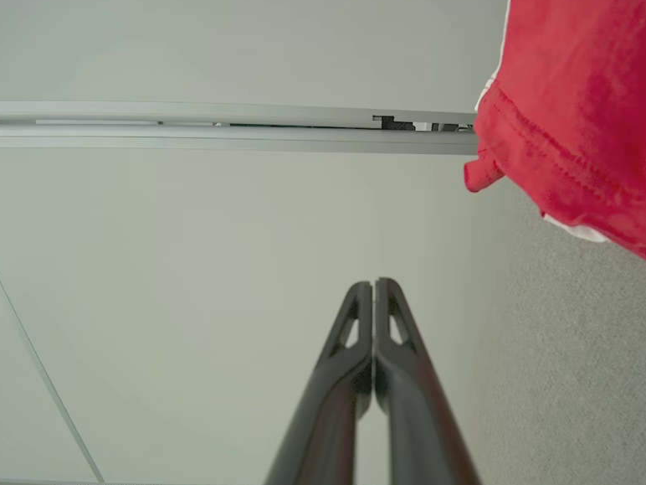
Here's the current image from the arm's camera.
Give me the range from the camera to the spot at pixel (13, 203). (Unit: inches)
32.2
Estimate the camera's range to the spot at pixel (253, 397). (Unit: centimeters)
96.4
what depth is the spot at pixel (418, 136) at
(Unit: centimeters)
67.3
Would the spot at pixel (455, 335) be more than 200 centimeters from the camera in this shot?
no
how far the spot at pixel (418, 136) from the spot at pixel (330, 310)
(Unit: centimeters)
37.9
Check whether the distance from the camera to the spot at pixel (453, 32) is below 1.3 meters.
yes
